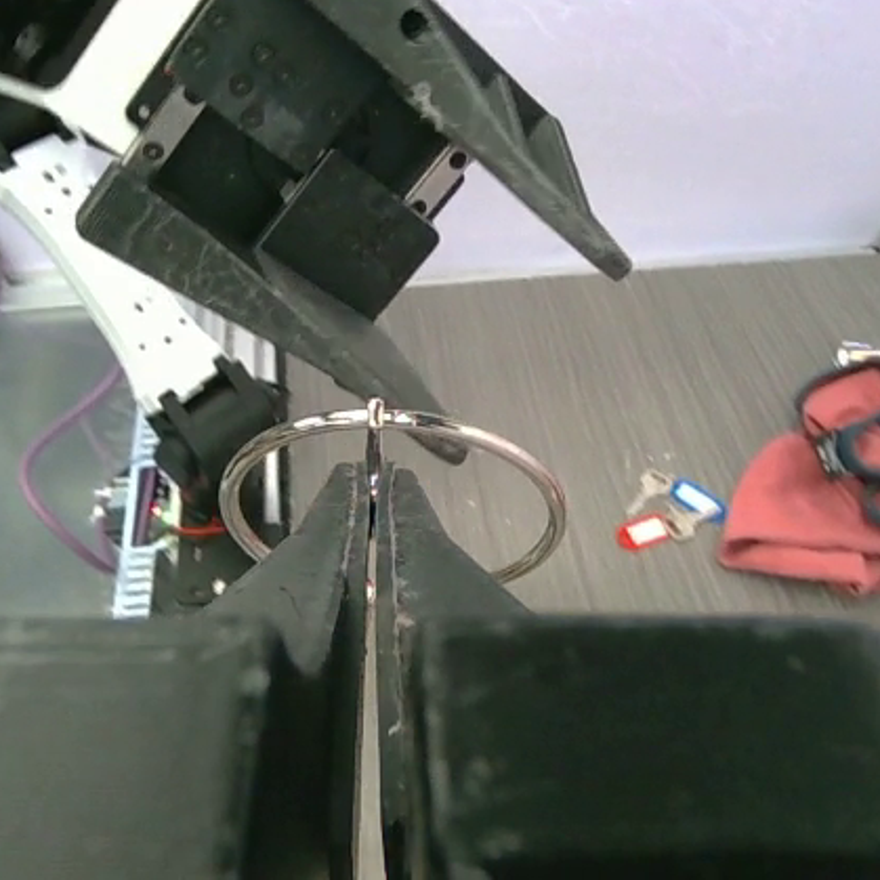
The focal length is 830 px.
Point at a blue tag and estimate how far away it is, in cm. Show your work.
Location: (687, 492)
Edge pixels: (672, 486), (724, 514)
Size in pixels = sqrt((724 - 672)^2 + (514 - 486)^2) = 59 px
Actual size ≈ 4.6 cm
Depth = focal length * actual size / size in pixels = 830 * 4.6 / 59 = 64.7 cm
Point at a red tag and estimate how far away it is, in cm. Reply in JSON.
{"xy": [645, 532], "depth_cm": 67.3}
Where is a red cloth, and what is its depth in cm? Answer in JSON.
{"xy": [797, 524], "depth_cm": 64.5}
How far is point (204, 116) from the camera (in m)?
0.231
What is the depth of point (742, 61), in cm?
78.2
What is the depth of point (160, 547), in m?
0.665
